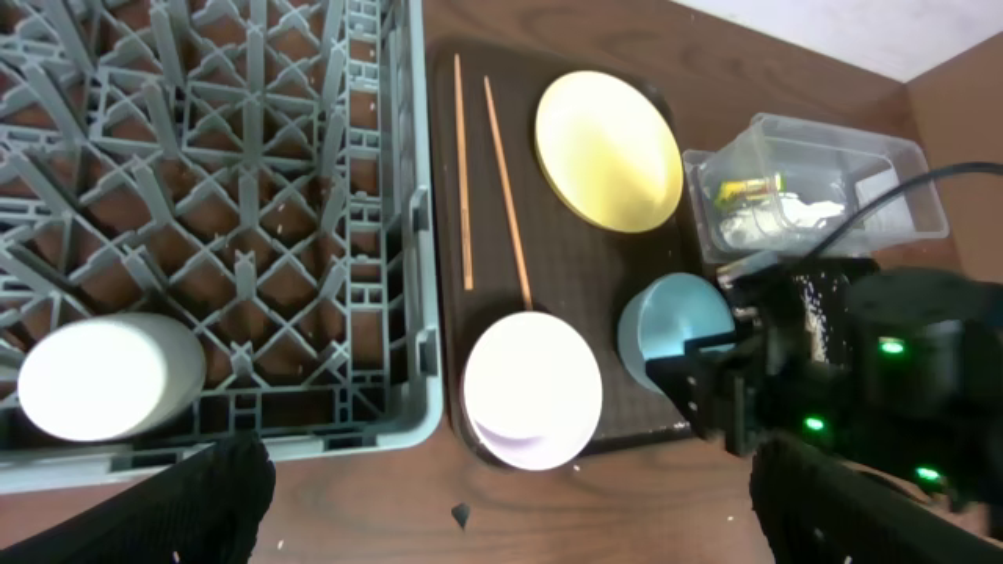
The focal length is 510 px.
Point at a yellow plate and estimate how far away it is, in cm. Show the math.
Pixel: (607, 151)
Opposite edges: (546, 91), (670, 216)
Size in the image = √((670 − 546)² + (216 − 91)²) = 176 px
Real size ≈ 18.5 cm
Depth = focal length × real size / size in the image = 510 × 18.5 / 176 = 53.6 cm
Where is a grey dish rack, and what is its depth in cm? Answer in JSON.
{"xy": [217, 185], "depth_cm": 36.6}
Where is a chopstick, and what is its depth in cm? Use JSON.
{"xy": [499, 149], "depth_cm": 49.1}
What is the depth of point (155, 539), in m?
0.069
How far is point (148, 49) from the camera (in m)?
0.369
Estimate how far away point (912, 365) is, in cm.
24.7
